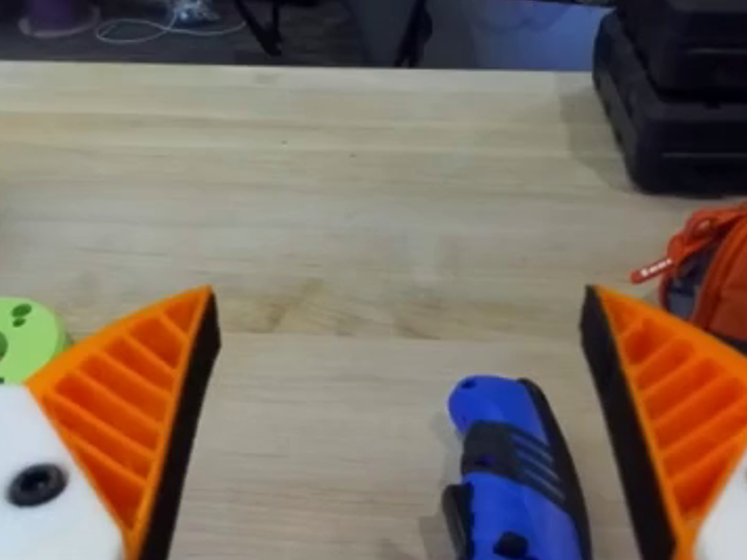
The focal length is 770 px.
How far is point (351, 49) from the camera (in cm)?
270.0
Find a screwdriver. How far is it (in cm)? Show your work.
Location: (517, 525)
Edge pixels: (447, 529), (585, 520)
Apparent size = √((585 - 447)² + (529 - 520)²) = 138 px
Real size ≈ 5.1 cm
Depth = focal length × real size / apparent size = 770 × 5.1 / 138 = 28.5 cm
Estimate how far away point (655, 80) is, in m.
0.47
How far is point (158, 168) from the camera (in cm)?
52.4
